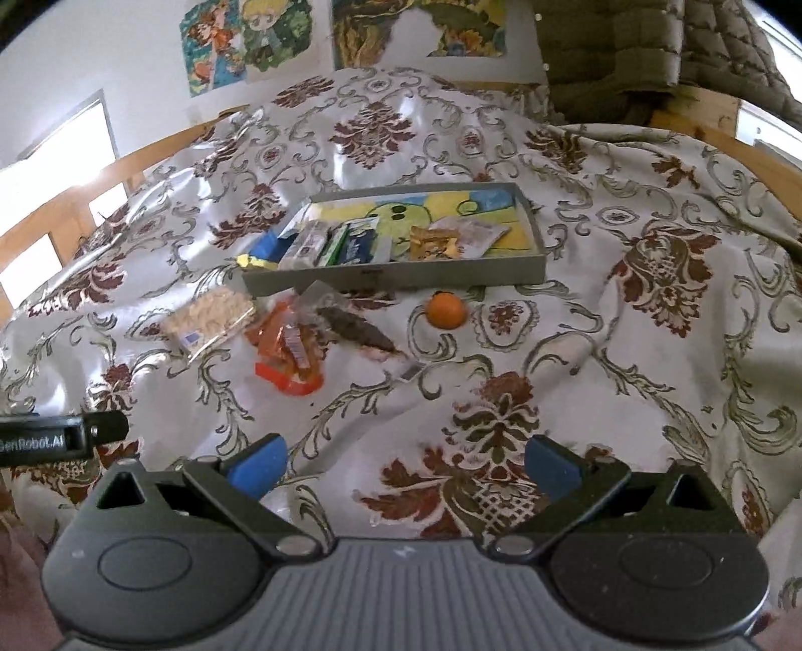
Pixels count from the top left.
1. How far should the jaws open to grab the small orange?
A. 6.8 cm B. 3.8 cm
B.
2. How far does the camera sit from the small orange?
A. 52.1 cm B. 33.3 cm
B.
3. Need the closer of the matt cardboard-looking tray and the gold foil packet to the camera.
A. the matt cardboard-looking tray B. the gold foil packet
A.
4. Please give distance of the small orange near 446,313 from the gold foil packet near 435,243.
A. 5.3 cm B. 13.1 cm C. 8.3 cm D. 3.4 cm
B.
